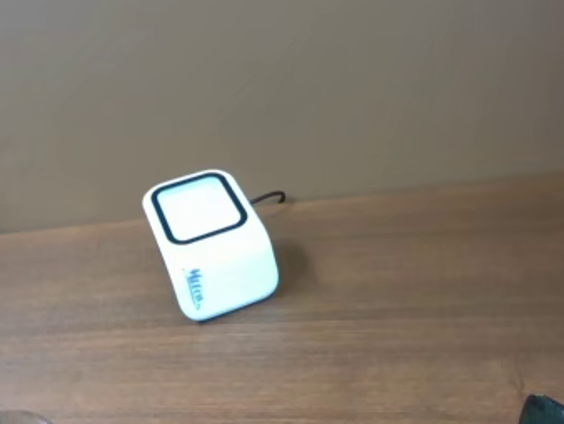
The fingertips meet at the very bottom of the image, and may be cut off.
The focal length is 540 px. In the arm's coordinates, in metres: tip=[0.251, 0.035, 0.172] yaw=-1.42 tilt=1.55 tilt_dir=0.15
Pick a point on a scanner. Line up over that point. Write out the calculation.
Scanner: at (211, 244)
Going straight down, the gripper lands: below the image
Error right in the image ≈ -0.062 m
Error up in the image ≈ 0.326 m
Image right, in the arm's axes = (cos(yaw), sin(yaw)) = (cos(-1.42), sin(-1.42)) = (0.150, -0.989)
Image up, in the arm's axes = (-sin(yaw), cos(yaw)) = (0.989, 0.150)
Move = error right * image right + error up * image up = -0.062 * (0.150, -0.989) + 0.326 * (0.989, 0.150) = (0.313, 0.110) m
Goal = tip + move = (0.251, 0.035) + (0.313, 0.110) = (0.564, 0.145) m
Distance to move = sqrt(0.313^2 + 0.110^2) = 0.332 m
Lined up already (within 0.02 m)? 0.332 >= 0.02, so no
